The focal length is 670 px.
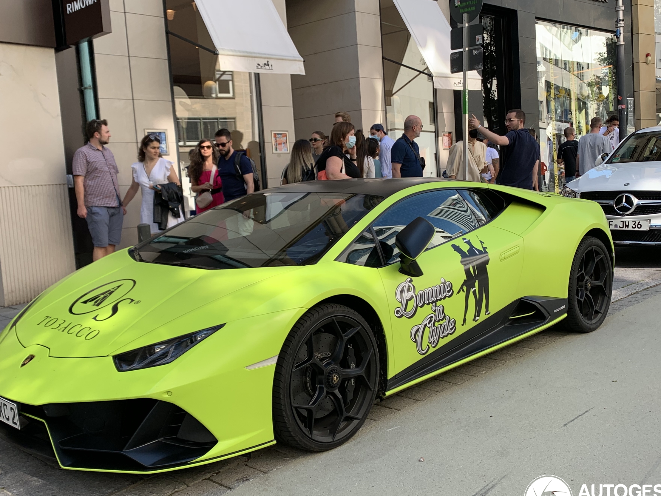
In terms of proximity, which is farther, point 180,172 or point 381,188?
point 180,172

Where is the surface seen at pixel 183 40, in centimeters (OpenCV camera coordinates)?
(-216, -304, 976)

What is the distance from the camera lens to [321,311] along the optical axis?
307cm

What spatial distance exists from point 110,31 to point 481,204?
4891 millimetres

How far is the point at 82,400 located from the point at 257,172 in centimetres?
840

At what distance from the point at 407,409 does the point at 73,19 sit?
6207 millimetres

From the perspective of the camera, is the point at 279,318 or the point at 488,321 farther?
the point at 488,321

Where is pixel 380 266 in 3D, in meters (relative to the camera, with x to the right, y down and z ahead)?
(0.26, 0.10, 3.45)

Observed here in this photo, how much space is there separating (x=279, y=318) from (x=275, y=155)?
8.33 m

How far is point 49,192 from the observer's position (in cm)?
784

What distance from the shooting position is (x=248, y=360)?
2.77 metres

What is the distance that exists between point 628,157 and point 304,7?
703 centimetres

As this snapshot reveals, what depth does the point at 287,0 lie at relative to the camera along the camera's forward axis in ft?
44.5

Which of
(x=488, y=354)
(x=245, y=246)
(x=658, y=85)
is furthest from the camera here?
(x=658, y=85)

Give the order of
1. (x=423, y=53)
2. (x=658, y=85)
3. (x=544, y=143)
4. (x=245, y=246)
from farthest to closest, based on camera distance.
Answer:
(x=658, y=85) > (x=544, y=143) > (x=423, y=53) > (x=245, y=246)

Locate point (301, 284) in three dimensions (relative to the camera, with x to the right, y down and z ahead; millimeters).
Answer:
(-135, 168, 3075)

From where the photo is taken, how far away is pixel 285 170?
7375 mm

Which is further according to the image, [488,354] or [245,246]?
[488,354]

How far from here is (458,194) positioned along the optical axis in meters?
4.31

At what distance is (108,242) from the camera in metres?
7.81

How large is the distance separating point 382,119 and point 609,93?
1025 centimetres

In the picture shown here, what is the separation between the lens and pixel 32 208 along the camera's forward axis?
7708mm

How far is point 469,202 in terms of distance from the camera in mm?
4353
